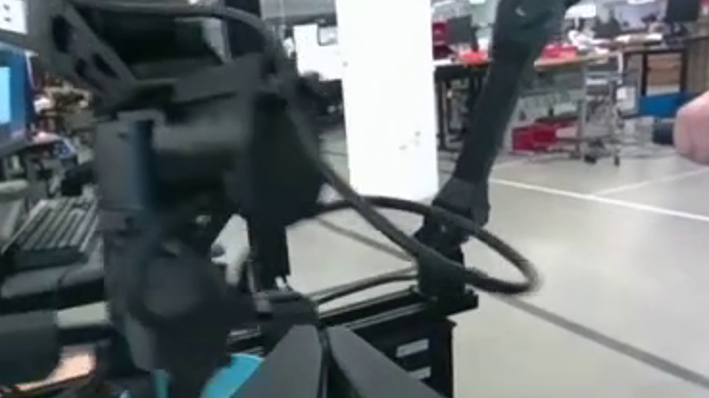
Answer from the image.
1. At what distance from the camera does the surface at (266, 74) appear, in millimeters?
284 mm
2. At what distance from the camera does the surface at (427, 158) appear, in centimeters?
423.8 cm
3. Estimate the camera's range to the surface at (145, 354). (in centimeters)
30.2 cm
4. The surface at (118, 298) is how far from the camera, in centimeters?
30.4 cm
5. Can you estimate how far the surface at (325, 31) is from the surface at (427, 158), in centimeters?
131.3 cm
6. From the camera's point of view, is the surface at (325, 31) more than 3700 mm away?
Yes
